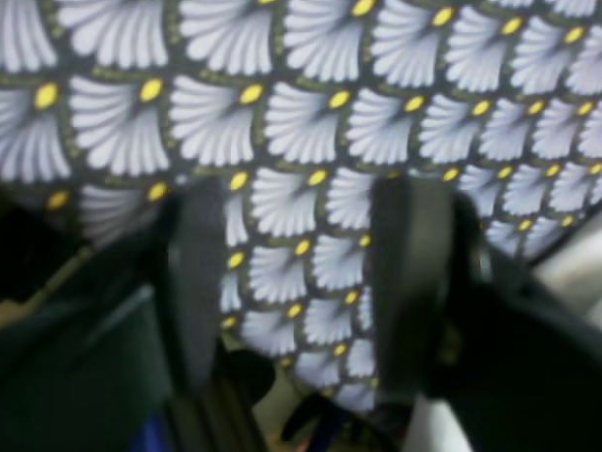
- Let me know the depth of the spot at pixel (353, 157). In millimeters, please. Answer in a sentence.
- The range from the camera to the spot at pixel (353, 157) is 175 millimeters.
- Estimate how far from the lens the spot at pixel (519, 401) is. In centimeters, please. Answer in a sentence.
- Seen from the camera, the spot at pixel (519, 401) lies at a depth of 7.8 centimeters.
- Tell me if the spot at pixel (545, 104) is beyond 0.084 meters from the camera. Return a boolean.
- True
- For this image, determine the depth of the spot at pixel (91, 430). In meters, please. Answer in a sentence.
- In camera coordinates, the spot at pixel (91, 430) has a depth of 0.076 meters.
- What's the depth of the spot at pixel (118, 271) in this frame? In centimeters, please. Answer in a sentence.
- Measured from the camera, the spot at pixel (118, 271) is 8.7 centimeters away.
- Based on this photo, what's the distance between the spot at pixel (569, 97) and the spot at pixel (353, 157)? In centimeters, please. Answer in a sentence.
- The straight-line distance between the spot at pixel (569, 97) and the spot at pixel (353, 157) is 9.1 centimeters.
